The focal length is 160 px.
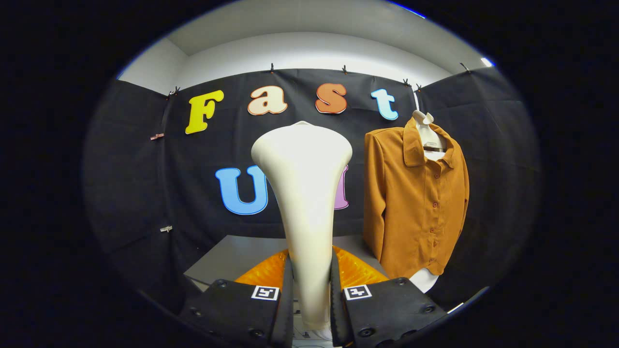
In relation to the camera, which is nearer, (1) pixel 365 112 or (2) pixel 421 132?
(2) pixel 421 132

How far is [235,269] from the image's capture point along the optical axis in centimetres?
33.6

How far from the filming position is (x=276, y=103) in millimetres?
814

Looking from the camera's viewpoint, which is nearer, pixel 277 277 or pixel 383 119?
pixel 277 277

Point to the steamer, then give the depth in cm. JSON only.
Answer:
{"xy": [305, 193], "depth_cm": 10.6}

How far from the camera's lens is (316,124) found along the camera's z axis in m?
0.866

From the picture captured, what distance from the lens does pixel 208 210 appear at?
2.677 ft

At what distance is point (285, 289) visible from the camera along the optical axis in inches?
2.77

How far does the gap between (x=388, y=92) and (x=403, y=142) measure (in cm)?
92.2

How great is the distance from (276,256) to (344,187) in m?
0.791

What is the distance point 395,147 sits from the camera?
37.1cm

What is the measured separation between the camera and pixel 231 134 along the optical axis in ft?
2.609

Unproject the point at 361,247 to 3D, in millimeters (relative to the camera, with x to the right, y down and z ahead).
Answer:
(158, 244, 447)

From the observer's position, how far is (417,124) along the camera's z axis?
14.16 inches

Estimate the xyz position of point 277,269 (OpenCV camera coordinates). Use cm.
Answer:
(-2.5, 7.3, 9.5)

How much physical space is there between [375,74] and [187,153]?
151.6 cm

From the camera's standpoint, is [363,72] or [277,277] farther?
[363,72]

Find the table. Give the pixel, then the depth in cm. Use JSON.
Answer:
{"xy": [227, 256], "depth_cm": 39.6}

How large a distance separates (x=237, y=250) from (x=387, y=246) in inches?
18.13
